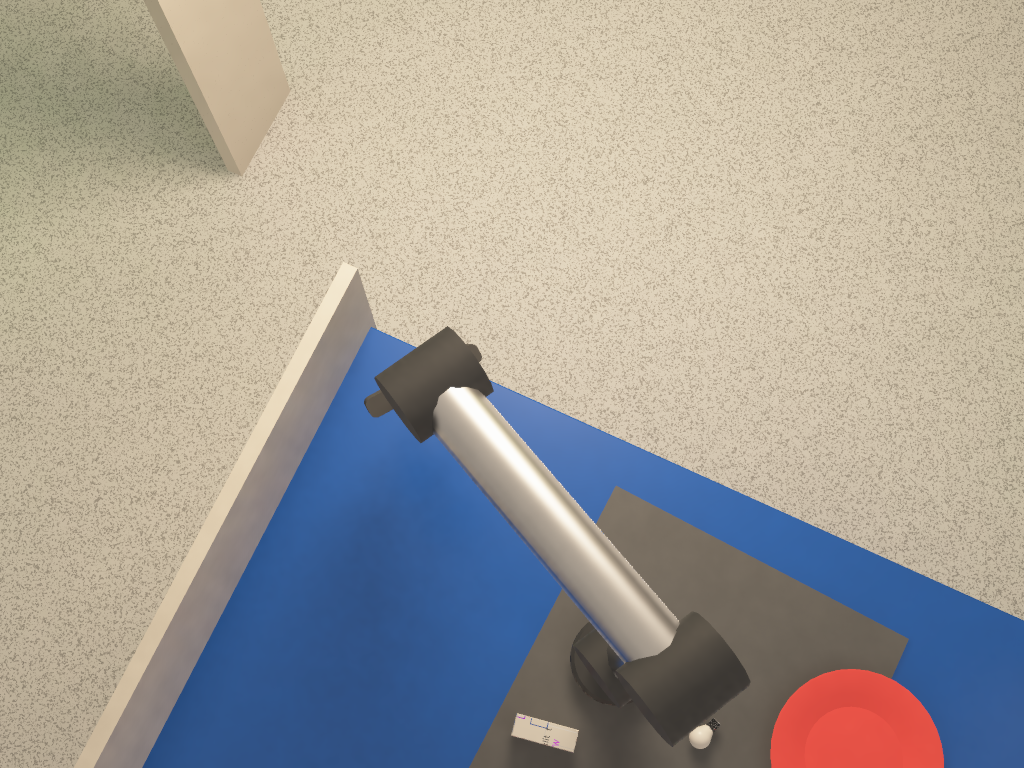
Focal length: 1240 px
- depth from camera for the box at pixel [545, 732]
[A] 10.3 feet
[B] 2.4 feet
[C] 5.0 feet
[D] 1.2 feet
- [C] 5.0 feet
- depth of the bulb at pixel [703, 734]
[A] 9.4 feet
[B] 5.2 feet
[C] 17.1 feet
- [B] 5.2 feet
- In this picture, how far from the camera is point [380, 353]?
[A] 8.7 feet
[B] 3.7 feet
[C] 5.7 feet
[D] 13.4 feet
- [C] 5.7 feet
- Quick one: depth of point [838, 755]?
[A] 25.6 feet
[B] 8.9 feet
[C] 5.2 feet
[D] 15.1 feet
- [C] 5.2 feet
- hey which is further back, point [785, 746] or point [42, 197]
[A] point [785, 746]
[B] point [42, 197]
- [B] point [42, 197]
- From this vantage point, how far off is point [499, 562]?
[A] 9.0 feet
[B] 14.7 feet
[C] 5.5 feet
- [C] 5.5 feet
